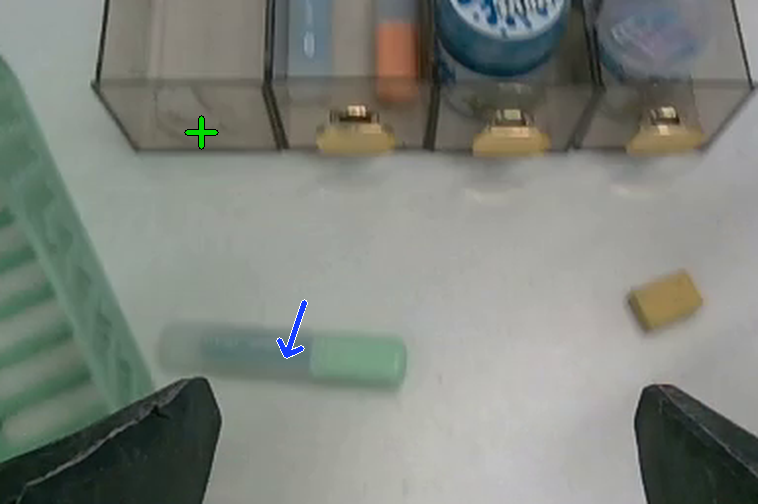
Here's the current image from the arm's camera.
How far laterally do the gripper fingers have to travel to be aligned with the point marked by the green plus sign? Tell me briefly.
Something like 0.124 meters left.

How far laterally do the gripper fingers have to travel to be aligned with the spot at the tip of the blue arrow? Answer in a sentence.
It comes to 0.075 meters left.

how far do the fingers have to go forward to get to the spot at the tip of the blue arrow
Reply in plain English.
The spot at the tip of the blue arrow: 0.137 meters.

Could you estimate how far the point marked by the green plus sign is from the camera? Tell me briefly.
Roughly 0.393 meters.

